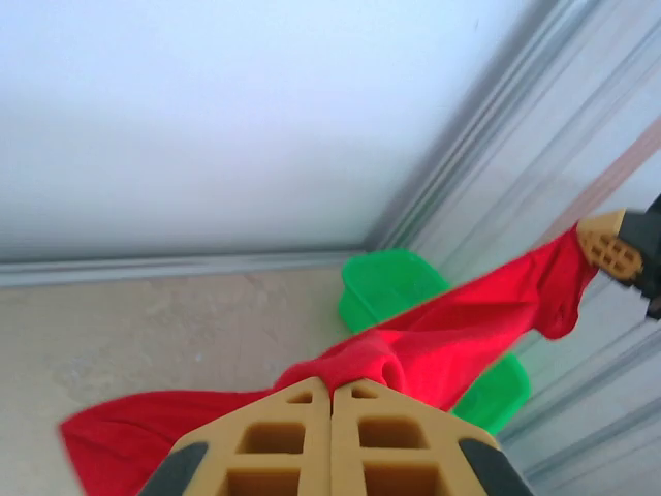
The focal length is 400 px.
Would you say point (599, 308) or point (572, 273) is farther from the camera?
point (599, 308)

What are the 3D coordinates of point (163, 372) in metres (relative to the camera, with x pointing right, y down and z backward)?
(-0.219, 0.171, -0.539)

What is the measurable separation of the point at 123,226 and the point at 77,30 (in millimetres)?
319

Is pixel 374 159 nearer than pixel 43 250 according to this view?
No

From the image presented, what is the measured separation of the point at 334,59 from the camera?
631mm

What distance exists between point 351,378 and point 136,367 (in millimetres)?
527

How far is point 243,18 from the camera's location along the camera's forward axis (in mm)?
522

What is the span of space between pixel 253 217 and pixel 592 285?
62.9cm

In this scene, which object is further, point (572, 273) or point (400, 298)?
point (400, 298)

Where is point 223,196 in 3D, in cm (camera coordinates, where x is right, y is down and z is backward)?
(-18.8, -8.9, -73.6)

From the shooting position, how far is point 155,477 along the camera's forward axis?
55mm

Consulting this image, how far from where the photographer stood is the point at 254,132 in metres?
0.665

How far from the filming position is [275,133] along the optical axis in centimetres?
68.6

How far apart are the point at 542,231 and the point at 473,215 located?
0.472 ft

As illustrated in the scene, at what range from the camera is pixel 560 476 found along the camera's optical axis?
2.370 feet

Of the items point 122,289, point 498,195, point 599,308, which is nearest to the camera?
point 122,289

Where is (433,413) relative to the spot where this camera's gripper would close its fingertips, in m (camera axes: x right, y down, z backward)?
(0.018, -0.004, 0.023)

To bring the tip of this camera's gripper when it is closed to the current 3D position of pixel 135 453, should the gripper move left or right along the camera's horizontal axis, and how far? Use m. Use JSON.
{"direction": "left", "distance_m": 0.213}

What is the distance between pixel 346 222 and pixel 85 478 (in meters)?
0.711

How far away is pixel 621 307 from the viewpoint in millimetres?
650

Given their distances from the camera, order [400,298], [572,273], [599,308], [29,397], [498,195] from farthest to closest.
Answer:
[400,298]
[498,195]
[599,308]
[29,397]
[572,273]

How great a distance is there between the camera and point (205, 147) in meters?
0.641

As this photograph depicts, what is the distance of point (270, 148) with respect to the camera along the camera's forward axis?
0.704m

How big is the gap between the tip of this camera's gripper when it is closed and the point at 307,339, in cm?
61.7

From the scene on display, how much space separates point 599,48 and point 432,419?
821 mm

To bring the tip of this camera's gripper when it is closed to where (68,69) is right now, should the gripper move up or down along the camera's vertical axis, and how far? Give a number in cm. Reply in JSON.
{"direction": "up", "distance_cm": 24.3}

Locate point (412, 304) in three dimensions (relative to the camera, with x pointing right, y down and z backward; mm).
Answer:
(192, 131, -899)
